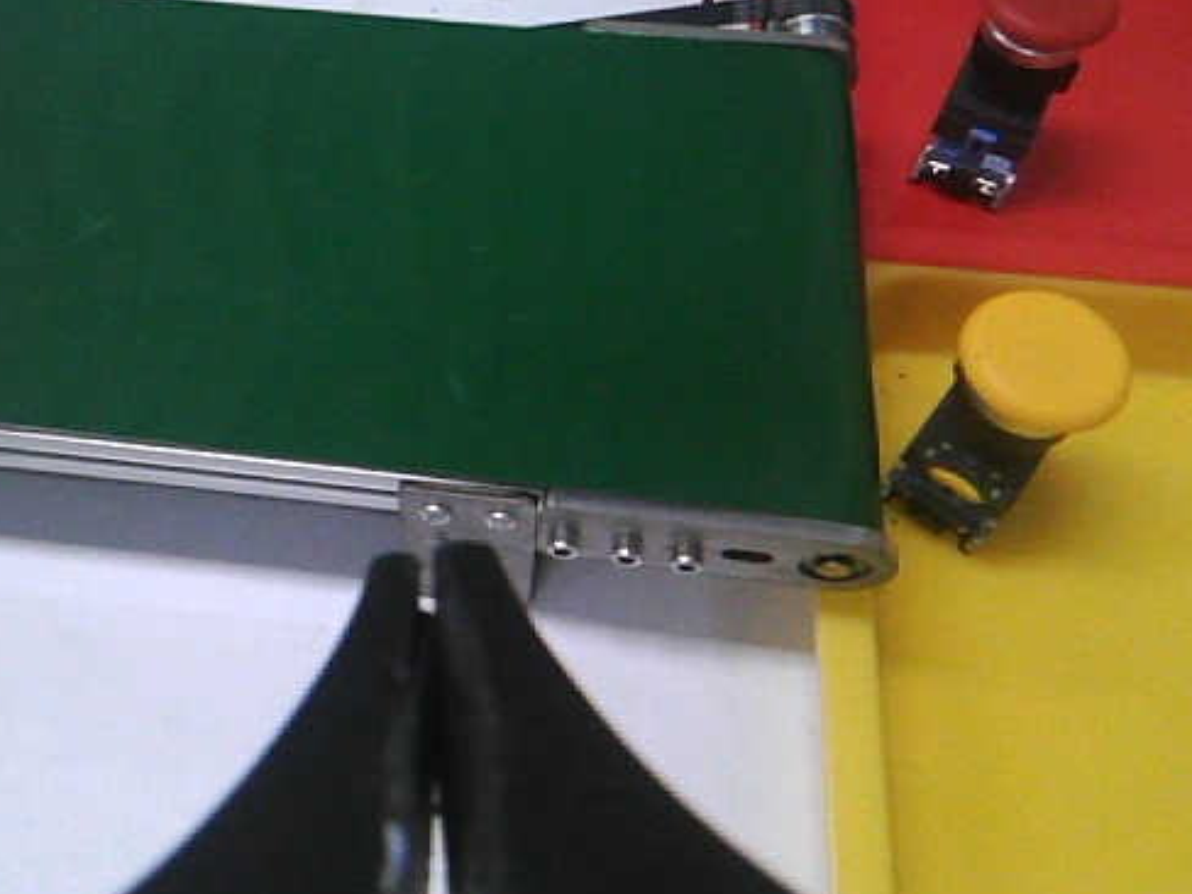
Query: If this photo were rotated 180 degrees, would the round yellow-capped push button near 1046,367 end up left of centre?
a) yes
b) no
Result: a) yes
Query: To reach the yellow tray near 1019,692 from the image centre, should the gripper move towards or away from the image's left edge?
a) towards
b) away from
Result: b) away from
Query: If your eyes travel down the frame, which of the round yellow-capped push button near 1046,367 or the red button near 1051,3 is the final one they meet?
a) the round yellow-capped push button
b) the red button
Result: a) the round yellow-capped push button
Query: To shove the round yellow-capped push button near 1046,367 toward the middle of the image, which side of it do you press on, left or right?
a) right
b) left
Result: a) right
